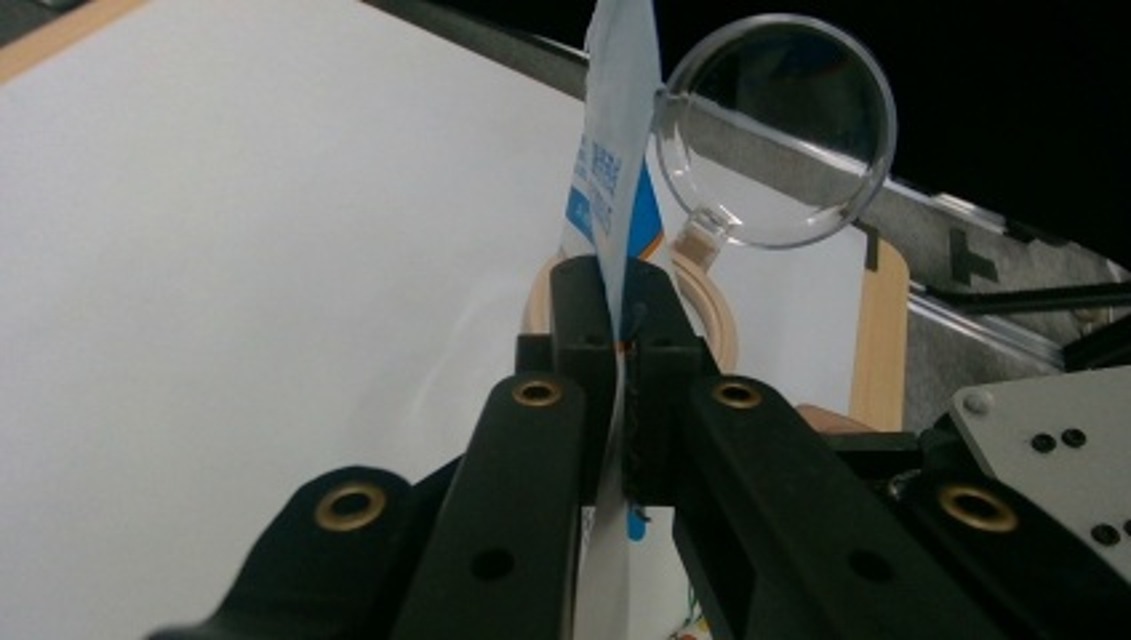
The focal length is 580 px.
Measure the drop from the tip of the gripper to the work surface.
The tips are 6.8 inches up.

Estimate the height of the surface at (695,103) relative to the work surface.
It's 5.6 inches up.

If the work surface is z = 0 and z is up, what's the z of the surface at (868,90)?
It's 6.8 inches up.

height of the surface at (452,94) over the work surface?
Its height is 0.0 inches.

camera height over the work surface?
The camera is at 10.4 inches.

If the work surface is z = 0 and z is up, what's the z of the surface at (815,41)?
It's 6.9 inches up.

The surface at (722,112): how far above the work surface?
It's 5.5 inches up.

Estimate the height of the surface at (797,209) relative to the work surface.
It's 5.1 inches up.

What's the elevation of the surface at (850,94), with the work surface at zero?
Its height is 6.6 inches.

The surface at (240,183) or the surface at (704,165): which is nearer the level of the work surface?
It's the surface at (240,183).

